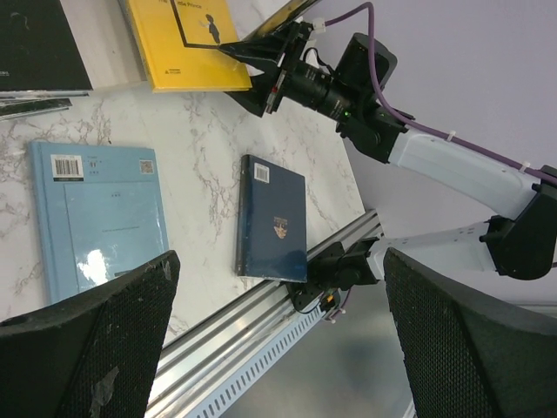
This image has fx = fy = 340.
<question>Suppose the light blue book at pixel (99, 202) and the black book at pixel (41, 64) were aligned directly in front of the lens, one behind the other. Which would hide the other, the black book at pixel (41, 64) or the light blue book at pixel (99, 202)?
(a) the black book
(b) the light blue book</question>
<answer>(a)</answer>
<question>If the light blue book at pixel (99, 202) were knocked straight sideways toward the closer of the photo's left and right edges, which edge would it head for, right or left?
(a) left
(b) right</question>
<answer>(a)</answer>
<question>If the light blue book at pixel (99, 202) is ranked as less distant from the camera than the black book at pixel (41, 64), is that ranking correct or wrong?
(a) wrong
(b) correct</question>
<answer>(a)</answer>
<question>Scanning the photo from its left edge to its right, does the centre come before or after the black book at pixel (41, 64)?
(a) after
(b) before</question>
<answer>(a)</answer>
